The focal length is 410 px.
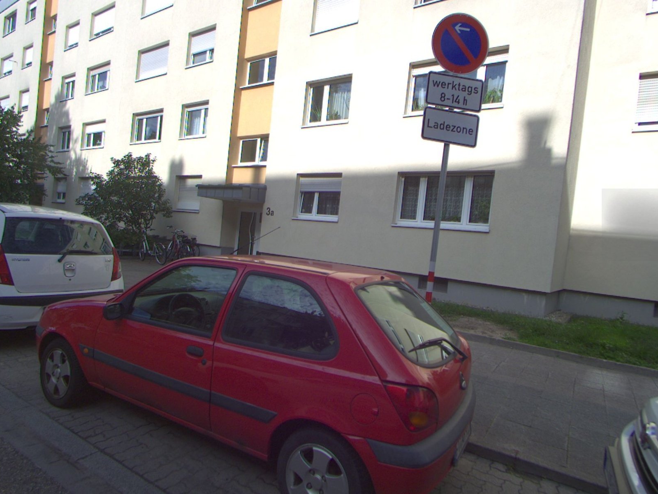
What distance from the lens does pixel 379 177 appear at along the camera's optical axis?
436 inches

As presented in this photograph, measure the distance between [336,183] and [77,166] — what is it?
1678 cm

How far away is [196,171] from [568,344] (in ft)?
44.8

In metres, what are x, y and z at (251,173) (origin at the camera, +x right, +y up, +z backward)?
(-2.77, 2.52, -14.53)

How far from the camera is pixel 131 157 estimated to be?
15273 millimetres

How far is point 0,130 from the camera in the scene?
19.9 metres

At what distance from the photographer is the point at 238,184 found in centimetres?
1486

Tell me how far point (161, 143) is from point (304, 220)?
337 inches

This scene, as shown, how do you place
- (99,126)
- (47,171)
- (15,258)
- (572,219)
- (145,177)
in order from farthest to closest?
(47,171) → (99,126) → (145,177) → (572,219) → (15,258)

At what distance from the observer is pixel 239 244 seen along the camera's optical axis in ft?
50.3

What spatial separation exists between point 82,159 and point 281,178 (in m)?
14.4

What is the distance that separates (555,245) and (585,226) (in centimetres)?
262

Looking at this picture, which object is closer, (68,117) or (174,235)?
(174,235)

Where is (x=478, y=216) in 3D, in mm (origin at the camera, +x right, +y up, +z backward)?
(3719, 726, -10110)

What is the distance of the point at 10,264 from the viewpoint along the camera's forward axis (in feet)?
14.1

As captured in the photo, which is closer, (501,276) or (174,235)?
(501,276)

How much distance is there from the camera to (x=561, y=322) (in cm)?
799

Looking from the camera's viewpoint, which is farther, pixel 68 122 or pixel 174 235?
pixel 68 122

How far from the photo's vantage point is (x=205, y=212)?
15.4 meters

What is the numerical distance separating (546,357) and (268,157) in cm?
1017

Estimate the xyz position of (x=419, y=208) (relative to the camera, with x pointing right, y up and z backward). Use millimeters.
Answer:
(2361, 975, -10585)

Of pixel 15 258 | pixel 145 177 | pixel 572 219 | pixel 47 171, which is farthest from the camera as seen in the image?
pixel 47 171

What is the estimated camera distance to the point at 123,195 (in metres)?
14.3
